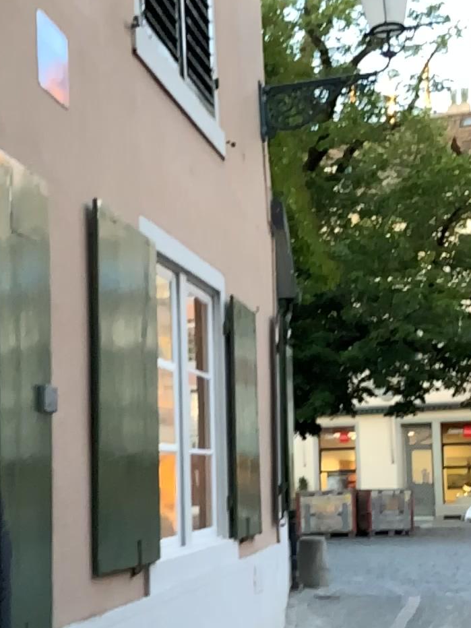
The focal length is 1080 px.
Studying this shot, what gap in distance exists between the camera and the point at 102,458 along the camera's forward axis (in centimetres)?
414

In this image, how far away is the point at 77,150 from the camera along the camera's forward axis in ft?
13.9

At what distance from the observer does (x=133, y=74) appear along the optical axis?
202 inches

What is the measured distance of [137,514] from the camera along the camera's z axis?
14.8ft

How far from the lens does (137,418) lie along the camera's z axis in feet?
15.1

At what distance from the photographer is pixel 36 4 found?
3.95 m

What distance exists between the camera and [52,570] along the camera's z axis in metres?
3.43

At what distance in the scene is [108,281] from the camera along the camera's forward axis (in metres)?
4.37
